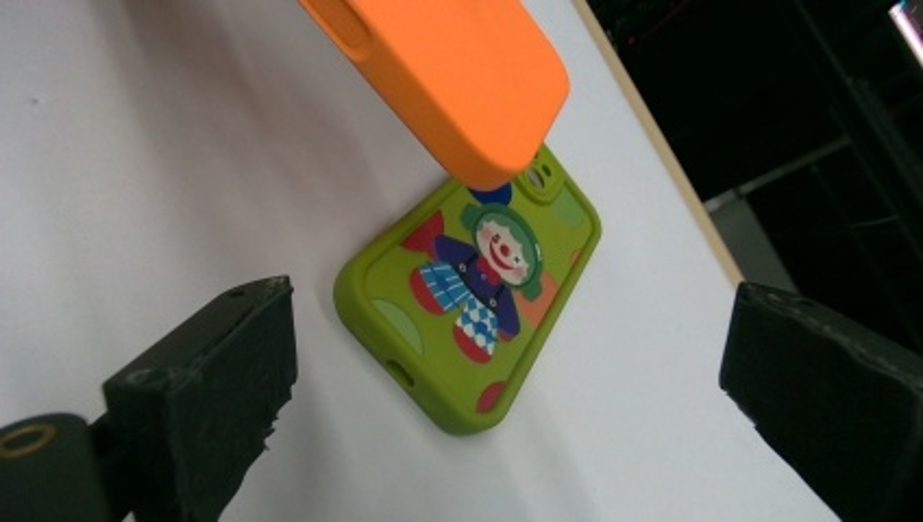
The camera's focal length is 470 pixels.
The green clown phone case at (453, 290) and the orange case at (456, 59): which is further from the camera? green clown phone case
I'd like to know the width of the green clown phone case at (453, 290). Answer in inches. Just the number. 2.9
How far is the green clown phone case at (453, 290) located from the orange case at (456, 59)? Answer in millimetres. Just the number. 86
